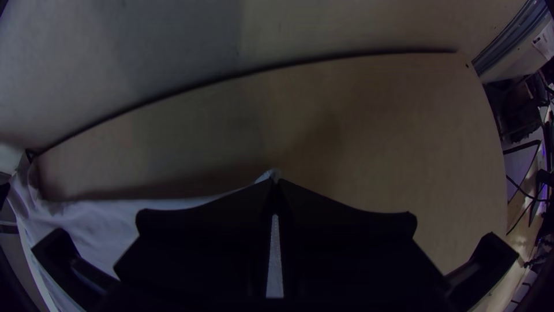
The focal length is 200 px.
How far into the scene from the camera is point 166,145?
141mm

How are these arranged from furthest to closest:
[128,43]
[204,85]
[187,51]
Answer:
[204,85], [187,51], [128,43]

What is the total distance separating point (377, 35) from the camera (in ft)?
0.487

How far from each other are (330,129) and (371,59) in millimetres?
80

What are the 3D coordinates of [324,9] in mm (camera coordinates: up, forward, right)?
(85, 117, 34)

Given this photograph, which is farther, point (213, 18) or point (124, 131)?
point (124, 131)

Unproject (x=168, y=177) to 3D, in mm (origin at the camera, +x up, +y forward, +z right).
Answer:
(-35, 135, -83)

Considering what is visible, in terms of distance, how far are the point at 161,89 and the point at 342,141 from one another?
164mm

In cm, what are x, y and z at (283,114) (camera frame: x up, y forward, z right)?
(1.2, 14.5, 0.6)

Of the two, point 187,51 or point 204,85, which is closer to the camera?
point 187,51

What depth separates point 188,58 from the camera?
0.138 meters

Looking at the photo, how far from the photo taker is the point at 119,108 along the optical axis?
15.8 cm

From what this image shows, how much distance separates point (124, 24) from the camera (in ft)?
0.279

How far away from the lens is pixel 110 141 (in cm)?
14.4

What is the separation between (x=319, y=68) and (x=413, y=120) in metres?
0.093

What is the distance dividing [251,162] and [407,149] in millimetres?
122

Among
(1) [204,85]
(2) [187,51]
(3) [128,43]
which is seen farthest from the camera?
(1) [204,85]

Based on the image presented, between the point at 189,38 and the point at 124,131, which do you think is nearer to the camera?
the point at 189,38

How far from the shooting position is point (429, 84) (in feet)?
0.487

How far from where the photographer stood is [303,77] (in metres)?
0.152

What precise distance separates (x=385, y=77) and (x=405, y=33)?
58mm

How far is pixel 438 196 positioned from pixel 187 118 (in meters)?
0.222

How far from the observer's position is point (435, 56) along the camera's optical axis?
158 mm
